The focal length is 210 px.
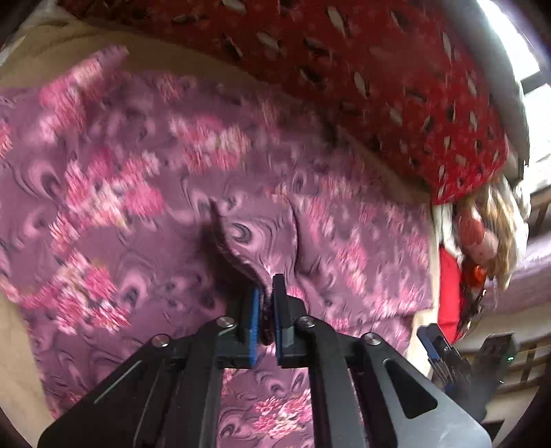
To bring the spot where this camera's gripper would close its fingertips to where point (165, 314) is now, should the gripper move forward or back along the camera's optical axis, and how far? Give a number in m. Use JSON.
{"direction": "back", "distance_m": 0.025}

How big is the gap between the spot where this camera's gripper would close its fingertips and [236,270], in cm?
2.1

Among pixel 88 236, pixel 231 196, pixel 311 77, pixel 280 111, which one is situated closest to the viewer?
pixel 88 236

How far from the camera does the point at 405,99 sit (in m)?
0.229

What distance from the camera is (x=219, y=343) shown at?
6.9cm

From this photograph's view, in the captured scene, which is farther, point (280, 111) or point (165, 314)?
point (280, 111)

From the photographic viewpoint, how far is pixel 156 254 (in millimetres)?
112

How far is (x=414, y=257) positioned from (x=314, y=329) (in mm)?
298

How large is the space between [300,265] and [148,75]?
20.5 centimetres

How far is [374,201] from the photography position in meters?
0.251

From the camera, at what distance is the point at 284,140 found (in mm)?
183

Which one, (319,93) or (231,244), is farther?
(319,93)

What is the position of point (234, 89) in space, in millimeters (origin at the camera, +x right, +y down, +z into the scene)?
(-30, -126, 165)

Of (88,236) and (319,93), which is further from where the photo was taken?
(319,93)

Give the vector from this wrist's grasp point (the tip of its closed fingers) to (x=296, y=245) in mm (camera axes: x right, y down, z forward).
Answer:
(23, -21, 30)

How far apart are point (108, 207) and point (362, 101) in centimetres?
34.0

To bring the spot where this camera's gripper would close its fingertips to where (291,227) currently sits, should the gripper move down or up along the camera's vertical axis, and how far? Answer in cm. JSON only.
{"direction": "up", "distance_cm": 3.4}

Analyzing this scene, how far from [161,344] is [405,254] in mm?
316

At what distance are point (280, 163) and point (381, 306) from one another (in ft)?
0.630

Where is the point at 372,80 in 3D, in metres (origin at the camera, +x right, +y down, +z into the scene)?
(0.150, -0.208, 0.220)

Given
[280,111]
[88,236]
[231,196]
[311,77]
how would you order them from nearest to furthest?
[88,236] < [231,196] < [280,111] < [311,77]

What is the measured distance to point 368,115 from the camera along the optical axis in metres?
0.279

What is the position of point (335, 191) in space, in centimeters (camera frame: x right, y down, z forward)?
(7.0, -3.6, 20.7)

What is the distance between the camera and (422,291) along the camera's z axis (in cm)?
26.7

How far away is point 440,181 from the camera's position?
13.94 inches

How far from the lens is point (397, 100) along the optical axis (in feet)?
0.771

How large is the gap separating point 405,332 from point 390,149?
1.027 ft
